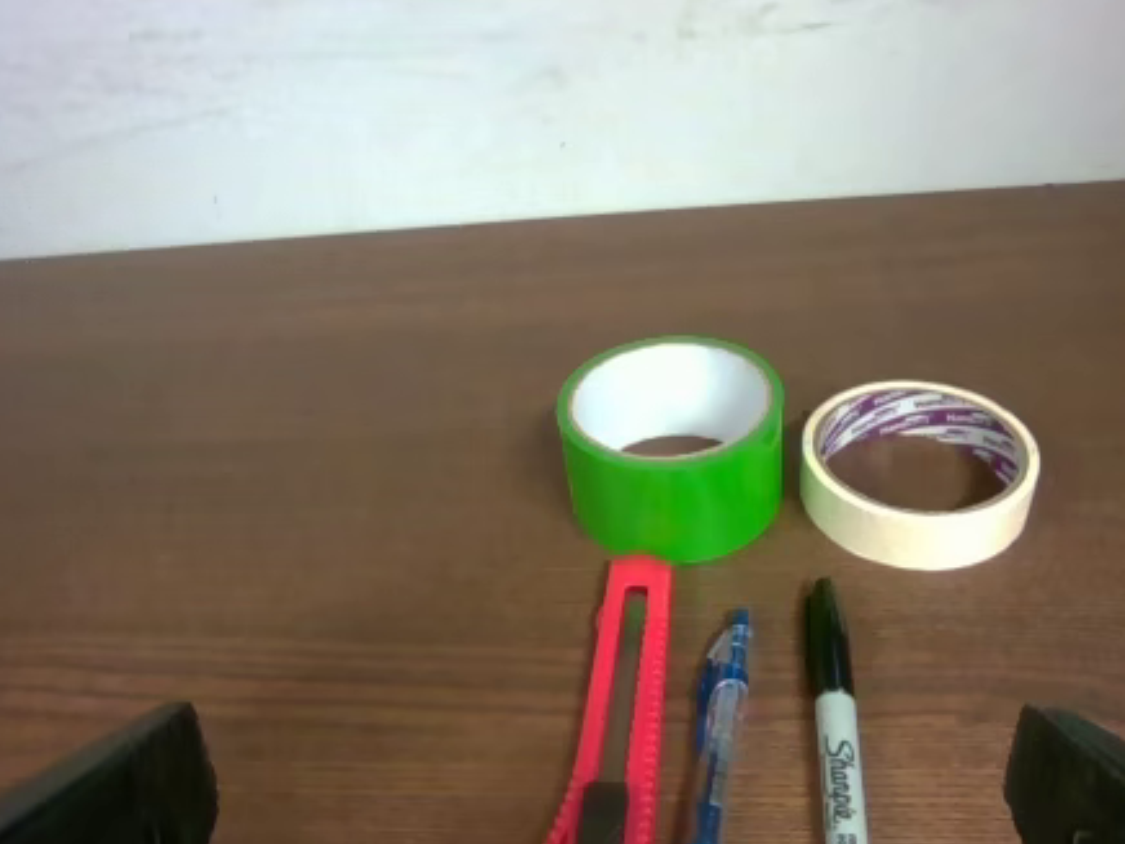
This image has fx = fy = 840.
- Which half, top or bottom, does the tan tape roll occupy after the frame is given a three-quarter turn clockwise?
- Top
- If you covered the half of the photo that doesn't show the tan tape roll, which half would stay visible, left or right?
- Right
